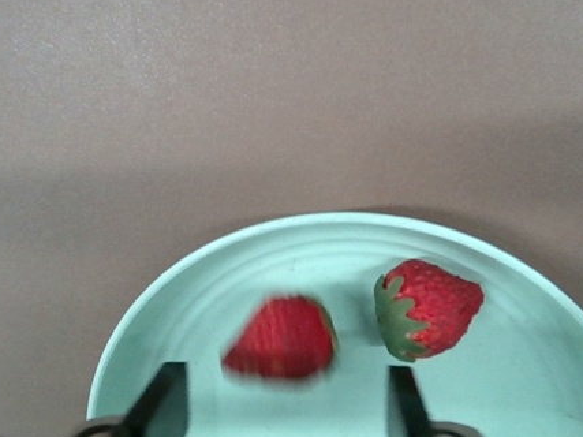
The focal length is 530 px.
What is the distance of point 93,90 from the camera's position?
19.6 cm

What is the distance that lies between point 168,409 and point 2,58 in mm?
145

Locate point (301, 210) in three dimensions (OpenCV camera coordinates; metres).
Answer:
(0.004, -0.003, 0.192)

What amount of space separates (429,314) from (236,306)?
0.244 ft

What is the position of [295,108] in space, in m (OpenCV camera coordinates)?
(0.002, -0.038, 0.183)

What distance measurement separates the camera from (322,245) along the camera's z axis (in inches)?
7.15

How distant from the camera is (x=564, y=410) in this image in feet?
0.588

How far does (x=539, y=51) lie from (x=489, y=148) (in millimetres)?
34

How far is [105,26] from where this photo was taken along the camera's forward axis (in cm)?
18.9

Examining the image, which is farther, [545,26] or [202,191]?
[202,191]

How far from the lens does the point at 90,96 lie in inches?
7.73

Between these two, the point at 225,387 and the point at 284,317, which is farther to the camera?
the point at 225,387

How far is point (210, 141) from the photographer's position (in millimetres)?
192

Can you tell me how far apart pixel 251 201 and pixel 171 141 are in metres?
0.037

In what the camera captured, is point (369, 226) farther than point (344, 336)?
No

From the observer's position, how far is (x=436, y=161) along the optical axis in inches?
7.01

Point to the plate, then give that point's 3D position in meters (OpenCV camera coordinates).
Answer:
(534, 400), at (0.086, 0.065, 0.184)

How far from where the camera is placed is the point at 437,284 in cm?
16.4
